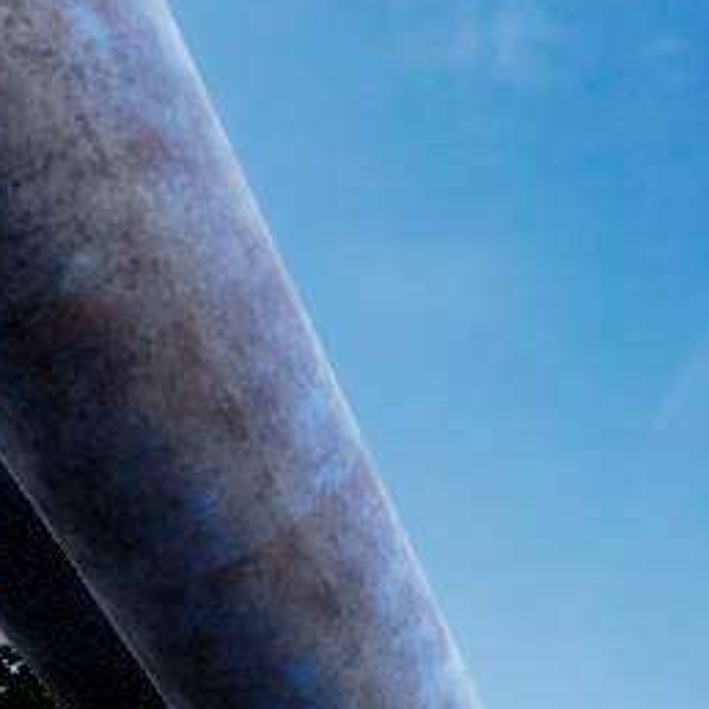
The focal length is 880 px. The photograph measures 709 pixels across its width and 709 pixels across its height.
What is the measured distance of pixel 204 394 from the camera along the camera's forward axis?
1360mm

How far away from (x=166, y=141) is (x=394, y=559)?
0.82 m

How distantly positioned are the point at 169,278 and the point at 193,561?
449 mm

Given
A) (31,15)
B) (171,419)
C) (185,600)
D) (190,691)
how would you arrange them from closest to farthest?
(31,15) → (171,419) → (185,600) → (190,691)

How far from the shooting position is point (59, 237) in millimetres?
1258

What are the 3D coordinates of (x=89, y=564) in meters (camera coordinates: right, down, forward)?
(-0.45, 0.37, 1.48)

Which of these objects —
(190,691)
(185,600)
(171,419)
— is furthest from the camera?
(190,691)

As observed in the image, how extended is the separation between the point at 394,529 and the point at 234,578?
1.21 feet

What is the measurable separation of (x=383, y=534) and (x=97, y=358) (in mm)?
615

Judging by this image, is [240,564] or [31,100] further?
[240,564]

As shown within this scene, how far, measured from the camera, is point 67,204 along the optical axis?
126 cm

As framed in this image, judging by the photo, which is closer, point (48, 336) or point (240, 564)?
point (48, 336)

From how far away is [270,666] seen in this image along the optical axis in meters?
1.47

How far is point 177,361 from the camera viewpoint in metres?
1.34

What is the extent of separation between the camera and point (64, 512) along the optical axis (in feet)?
4.70

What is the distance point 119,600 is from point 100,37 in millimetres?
868

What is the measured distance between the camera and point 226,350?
1378mm

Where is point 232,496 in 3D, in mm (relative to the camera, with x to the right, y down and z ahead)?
(-194, 234, 1394)

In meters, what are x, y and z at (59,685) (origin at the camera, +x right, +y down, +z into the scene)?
(-0.77, 0.87, 2.22)

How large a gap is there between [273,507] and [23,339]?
0.45m

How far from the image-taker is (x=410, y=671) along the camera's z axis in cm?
160

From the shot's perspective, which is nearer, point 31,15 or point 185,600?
point 31,15

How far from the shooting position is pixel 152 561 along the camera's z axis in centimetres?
141
